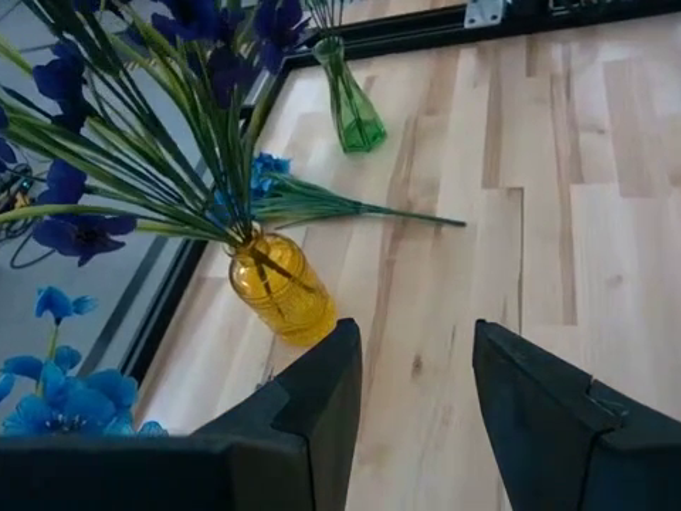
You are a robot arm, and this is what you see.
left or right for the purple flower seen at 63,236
left
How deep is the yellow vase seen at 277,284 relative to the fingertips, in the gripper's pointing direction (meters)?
0.25 meters
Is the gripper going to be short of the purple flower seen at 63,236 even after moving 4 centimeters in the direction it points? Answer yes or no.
yes
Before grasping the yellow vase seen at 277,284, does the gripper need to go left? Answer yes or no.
yes
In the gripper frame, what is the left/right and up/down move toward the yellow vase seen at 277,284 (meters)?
left: 0.09 meters and down: 0.09 meters
